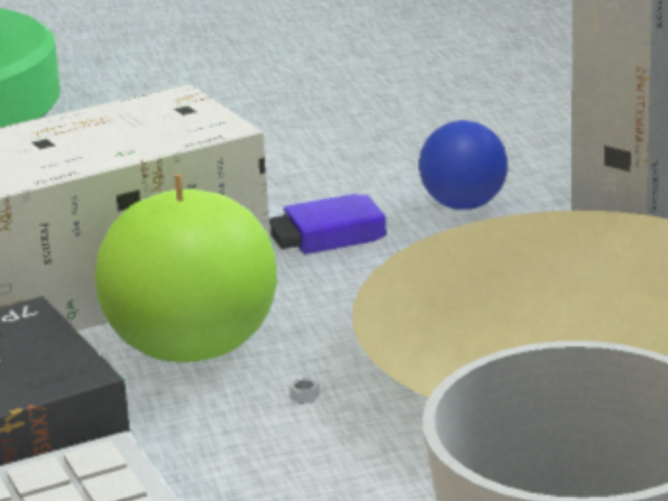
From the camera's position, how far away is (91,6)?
1.092 meters

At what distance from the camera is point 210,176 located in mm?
729

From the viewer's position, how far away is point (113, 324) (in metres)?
0.683

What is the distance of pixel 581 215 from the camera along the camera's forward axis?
753mm
